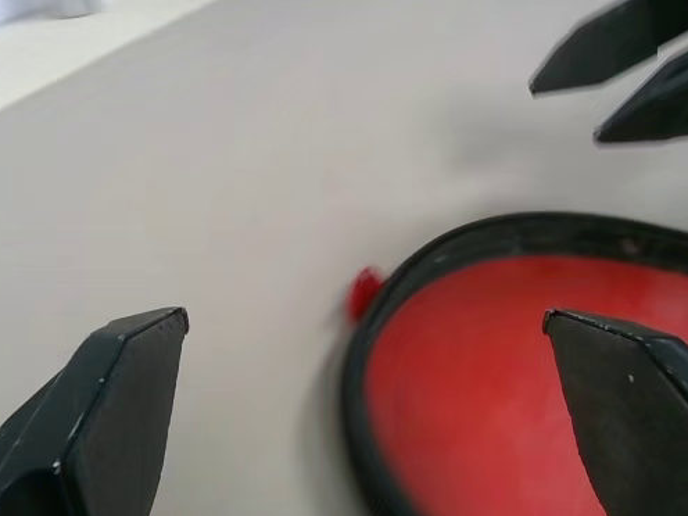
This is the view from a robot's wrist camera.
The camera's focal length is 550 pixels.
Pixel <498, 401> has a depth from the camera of 18 centimetres.
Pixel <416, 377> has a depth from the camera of 19 centimetres.
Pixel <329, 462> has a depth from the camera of 18 centimetres.
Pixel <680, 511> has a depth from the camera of 7 centimetres.
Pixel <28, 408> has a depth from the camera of 6 centimetres.
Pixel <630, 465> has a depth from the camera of 8 centimetres.
